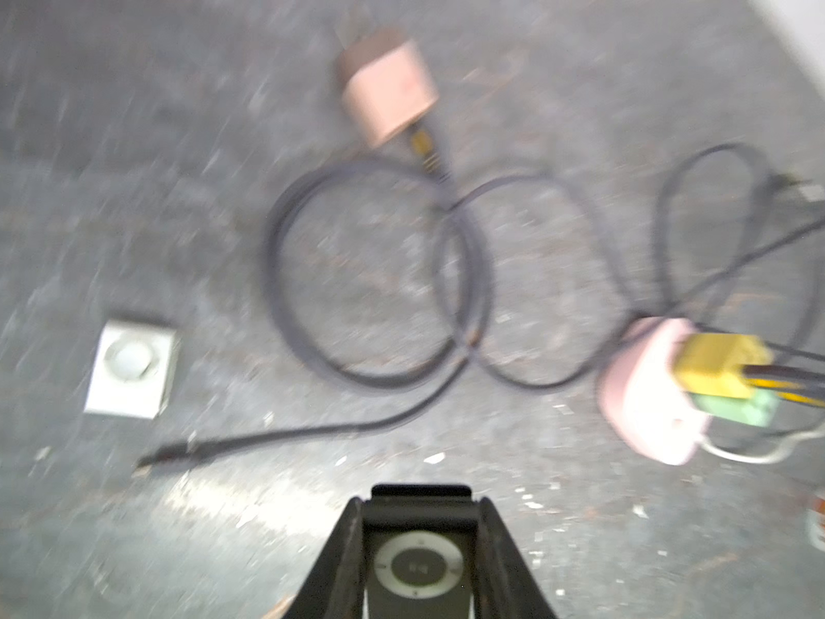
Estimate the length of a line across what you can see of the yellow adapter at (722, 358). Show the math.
Real span ≈ 4.4 cm
Opposite edges: (719, 395), (725, 333)
Span in pixels = √((725 − 719)² + (395 − 333)²) = 62 px
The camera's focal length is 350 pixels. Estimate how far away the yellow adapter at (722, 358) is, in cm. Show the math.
Distance from the camera = focal length × real span ÷ span in pixels = 350 × 4.4 ÷ 62 = 24.8 cm
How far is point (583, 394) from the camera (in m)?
0.290
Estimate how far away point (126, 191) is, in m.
0.173
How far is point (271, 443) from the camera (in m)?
0.200
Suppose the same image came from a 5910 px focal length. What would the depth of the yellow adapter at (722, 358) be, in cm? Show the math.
Distance from the camera = focal length × real span ÷ span in pixels = 5910 × 4.4 ÷ 62 = 419.4 cm
